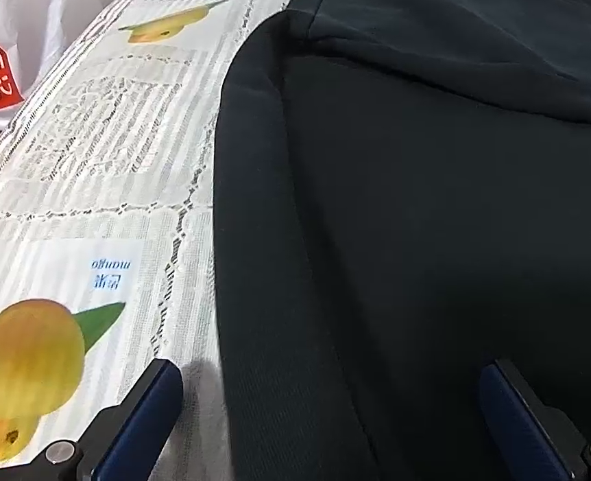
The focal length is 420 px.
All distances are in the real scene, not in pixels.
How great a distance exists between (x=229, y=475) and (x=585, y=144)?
20.5 centimetres

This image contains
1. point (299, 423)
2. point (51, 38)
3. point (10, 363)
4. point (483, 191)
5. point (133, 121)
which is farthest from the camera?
point (51, 38)

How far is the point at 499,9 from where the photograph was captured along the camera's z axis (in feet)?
0.79

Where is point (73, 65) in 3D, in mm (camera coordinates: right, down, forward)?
(-148, -114, 233)

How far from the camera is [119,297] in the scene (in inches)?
5.20

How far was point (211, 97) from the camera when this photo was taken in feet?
0.64

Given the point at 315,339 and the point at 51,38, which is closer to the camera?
the point at 315,339

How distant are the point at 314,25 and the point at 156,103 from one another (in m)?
0.09

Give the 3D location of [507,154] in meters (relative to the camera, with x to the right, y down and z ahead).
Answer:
(0.090, -0.037, 0.161)

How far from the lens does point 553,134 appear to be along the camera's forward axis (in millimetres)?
169

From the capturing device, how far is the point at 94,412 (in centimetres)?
10.8

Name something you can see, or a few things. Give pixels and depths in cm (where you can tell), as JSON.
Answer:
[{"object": "white lace-patterned cloth", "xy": [97, 159]}, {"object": "dark sweatshirt", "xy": [508, 221], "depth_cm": 14.1}]

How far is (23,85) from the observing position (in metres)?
0.36

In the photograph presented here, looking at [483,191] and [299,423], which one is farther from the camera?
[483,191]

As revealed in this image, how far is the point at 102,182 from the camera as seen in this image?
0.16 m

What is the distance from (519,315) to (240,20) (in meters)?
0.24

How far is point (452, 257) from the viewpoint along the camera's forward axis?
134 millimetres
